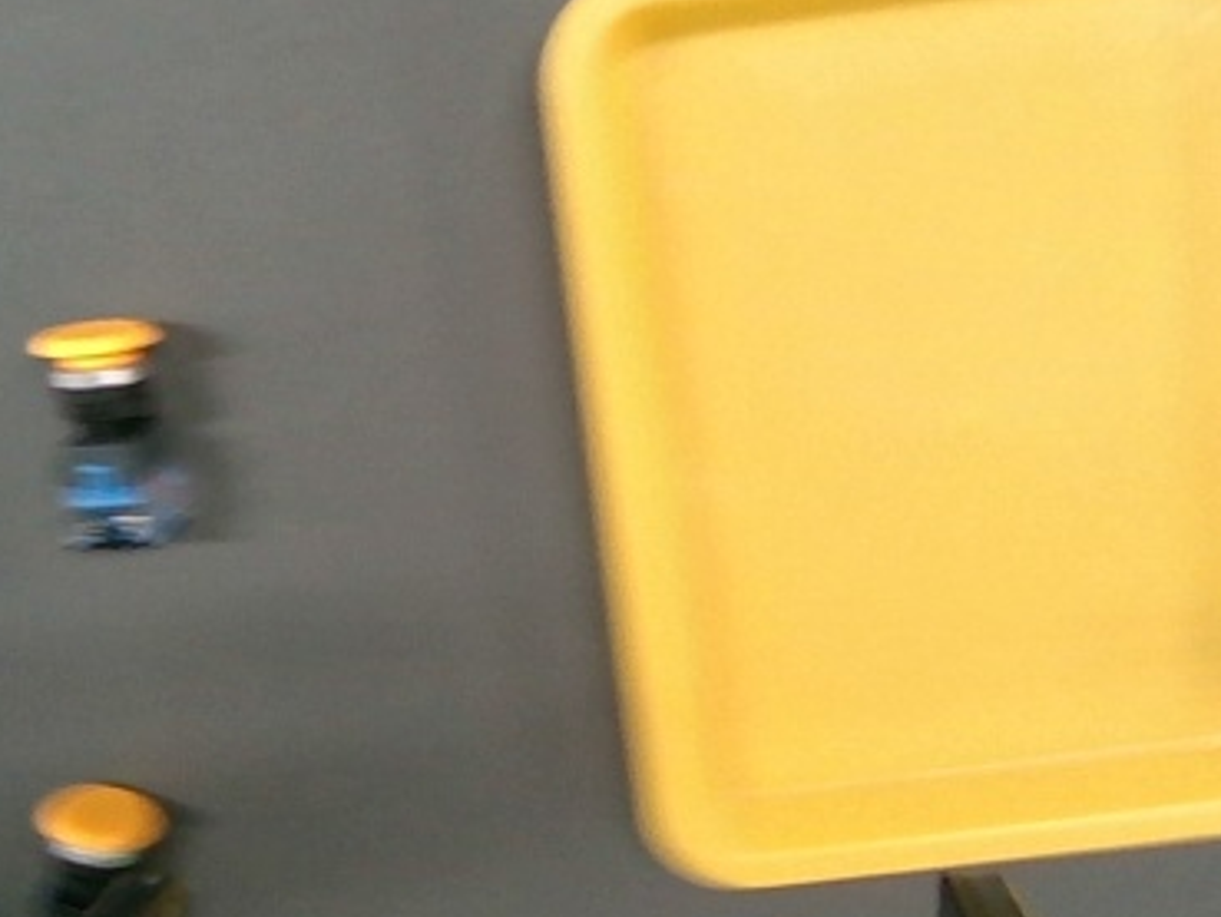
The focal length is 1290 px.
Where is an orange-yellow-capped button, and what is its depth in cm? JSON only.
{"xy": [100, 825], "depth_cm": 48.9}
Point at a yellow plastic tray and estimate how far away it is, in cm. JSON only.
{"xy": [967, 223], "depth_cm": 45.1}
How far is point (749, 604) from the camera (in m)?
0.484
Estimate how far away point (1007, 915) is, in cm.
13.6
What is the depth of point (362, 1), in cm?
44.1
